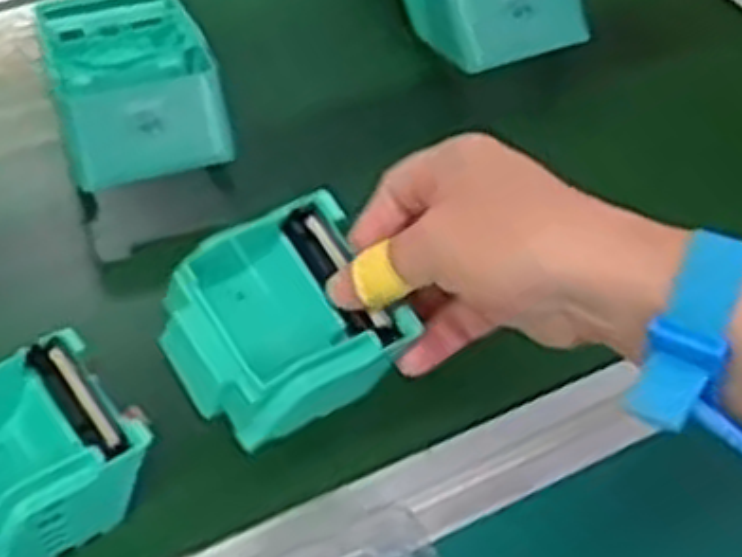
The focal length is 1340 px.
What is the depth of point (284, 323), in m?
0.508
